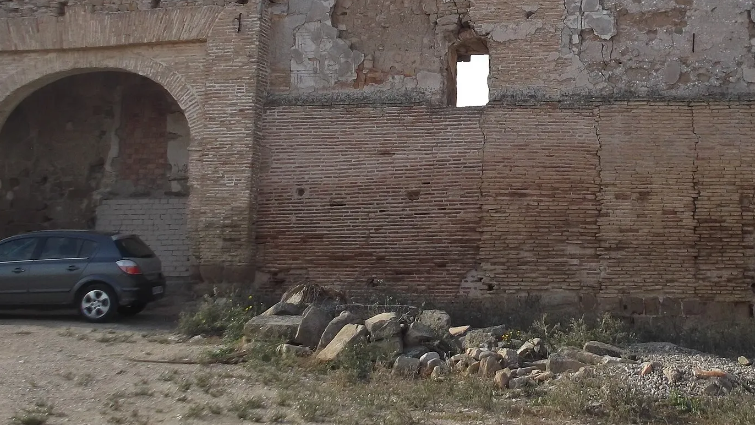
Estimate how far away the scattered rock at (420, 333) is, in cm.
938.3
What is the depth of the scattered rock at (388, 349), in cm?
900.0
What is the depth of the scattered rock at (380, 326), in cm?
930.5
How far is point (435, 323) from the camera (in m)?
10.28
